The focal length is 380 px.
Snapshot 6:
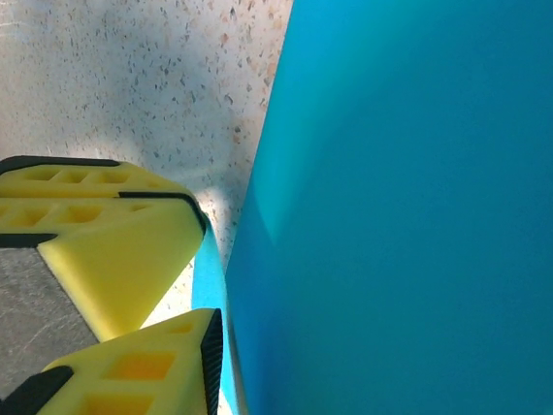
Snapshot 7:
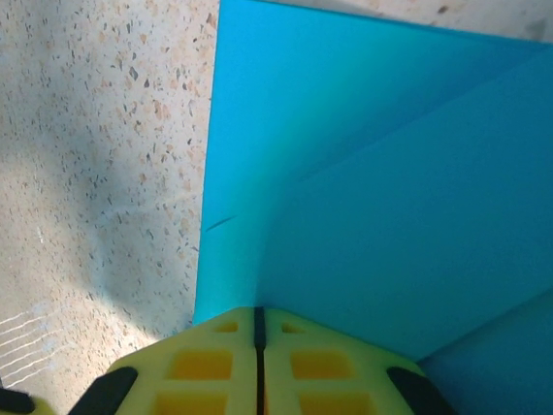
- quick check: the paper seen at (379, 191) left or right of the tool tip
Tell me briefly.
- right
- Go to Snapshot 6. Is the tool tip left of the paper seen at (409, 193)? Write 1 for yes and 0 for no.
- 1
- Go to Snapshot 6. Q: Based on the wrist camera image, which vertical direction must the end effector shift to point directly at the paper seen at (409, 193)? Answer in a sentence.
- Nudge it up.
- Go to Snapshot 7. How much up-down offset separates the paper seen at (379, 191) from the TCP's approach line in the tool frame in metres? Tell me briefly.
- Around 0.043 m up, I think.
